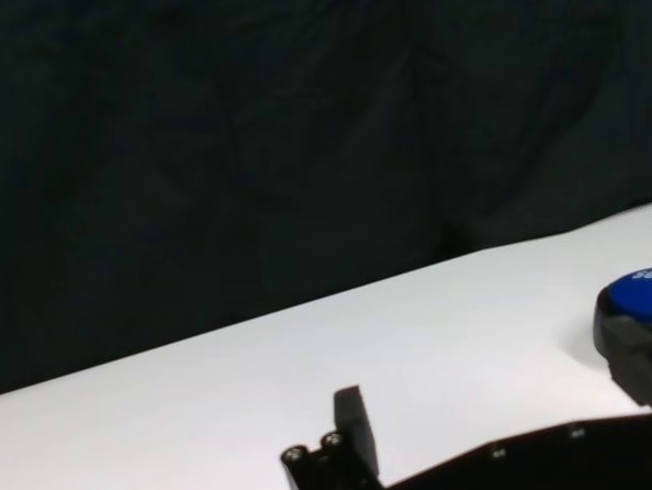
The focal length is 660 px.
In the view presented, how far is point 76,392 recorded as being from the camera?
1.710ft

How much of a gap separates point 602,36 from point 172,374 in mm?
453

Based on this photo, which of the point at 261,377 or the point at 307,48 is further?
the point at 307,48

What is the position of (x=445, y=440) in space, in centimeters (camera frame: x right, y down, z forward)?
(6.3, 10.3, 34.8)

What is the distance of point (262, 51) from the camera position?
51.0 centimetres

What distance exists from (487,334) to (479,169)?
0.644 feet

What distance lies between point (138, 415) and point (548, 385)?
272 mm

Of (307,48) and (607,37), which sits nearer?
(307,48)

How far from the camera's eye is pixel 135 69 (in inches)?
19.32

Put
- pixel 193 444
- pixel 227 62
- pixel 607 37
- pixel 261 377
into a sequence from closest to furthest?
pixel 193 444 < pixel 261 377 < pixel 227 62 < pixel 607 37

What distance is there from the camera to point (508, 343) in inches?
17.09

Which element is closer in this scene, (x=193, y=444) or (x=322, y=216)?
(x=193, y=444)

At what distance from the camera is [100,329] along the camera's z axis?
0.550 meters

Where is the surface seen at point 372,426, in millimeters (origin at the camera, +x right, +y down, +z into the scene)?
(27, 104, 377)

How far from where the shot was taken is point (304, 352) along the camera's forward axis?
1.623ft

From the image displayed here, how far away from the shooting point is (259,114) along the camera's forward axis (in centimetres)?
52.4

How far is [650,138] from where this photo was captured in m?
0.597

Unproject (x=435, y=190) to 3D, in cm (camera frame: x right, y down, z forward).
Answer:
(10.1, -5.0, 61.1)

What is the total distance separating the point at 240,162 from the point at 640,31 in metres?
0.361

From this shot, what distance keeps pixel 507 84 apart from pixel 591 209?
5.57 inches

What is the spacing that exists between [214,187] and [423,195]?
0.629 feet

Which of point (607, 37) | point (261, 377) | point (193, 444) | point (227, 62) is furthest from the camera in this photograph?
point (607, 37)

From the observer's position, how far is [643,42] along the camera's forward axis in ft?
1.888
